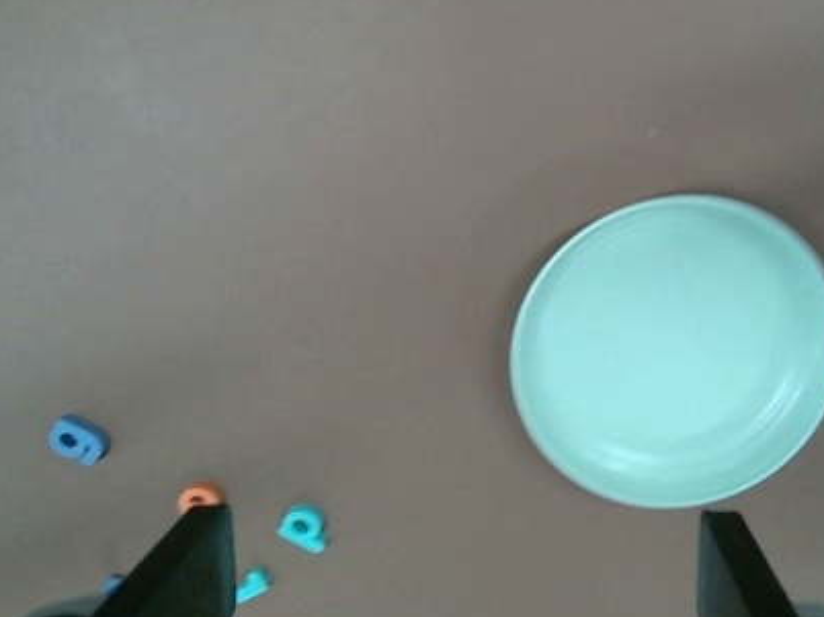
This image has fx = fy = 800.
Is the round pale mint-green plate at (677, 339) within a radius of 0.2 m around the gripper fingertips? Nope
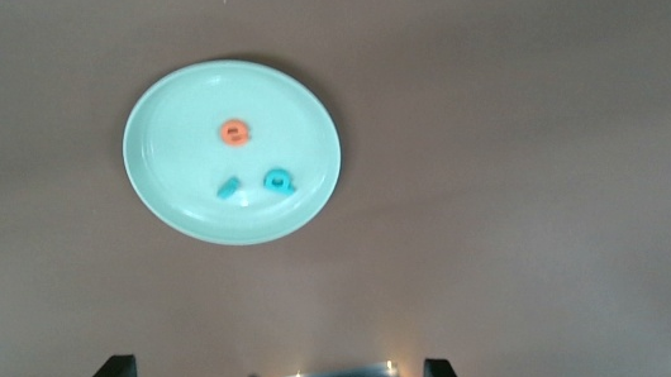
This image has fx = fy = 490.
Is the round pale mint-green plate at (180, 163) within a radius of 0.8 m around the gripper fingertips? Yep
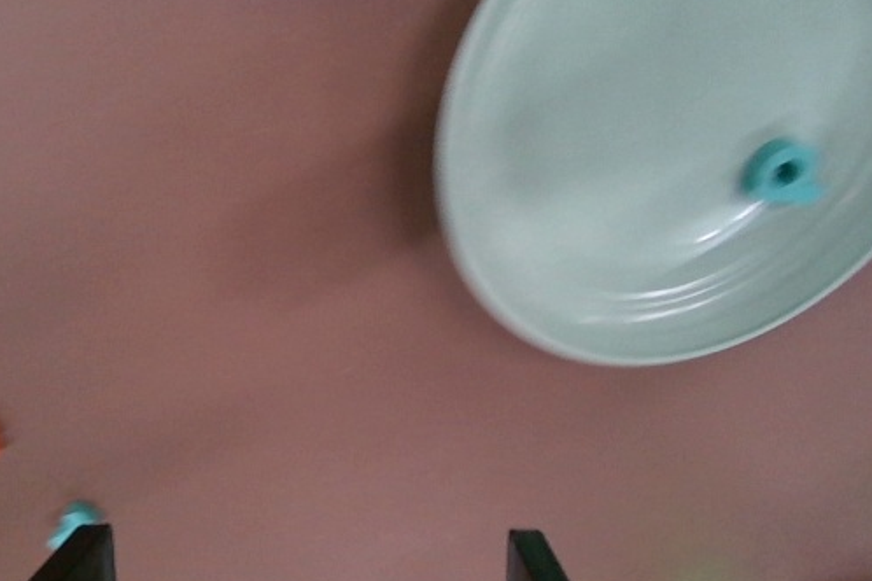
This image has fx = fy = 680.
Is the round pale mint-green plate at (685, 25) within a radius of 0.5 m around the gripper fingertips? Yep
